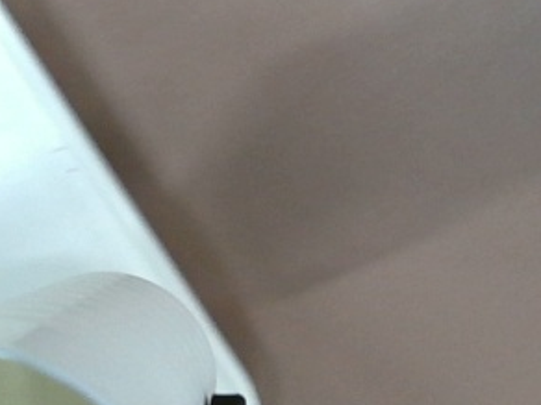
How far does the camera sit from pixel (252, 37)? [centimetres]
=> 22.5 centimetres
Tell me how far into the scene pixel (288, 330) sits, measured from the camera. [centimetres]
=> 25.9 centimetres
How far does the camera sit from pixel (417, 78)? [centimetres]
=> 22.9 centimetres
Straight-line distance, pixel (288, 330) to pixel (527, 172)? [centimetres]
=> 9.8 centimetres
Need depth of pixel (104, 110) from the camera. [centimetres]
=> 23.2 centimetres
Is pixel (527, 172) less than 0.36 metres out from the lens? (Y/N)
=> Y
